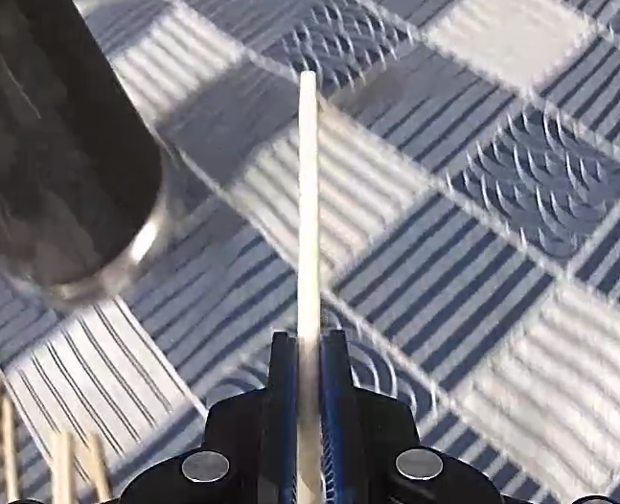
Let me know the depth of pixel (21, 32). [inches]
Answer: 6.8 in
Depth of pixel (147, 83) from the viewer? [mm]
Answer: 344 mm
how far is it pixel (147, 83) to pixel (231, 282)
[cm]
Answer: 15.4 cm
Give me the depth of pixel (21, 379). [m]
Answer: 0.263 m
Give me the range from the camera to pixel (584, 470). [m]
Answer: 0.199 m
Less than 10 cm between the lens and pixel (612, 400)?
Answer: no
